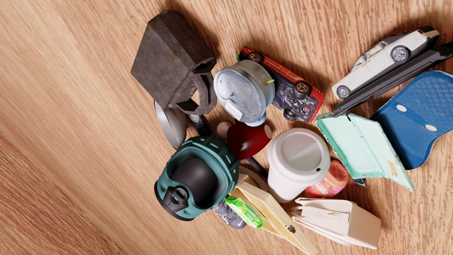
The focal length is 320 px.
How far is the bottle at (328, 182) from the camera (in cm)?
77.4
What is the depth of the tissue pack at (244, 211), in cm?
93.2
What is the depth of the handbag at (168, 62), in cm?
70.4
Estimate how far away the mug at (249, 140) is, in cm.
77.1
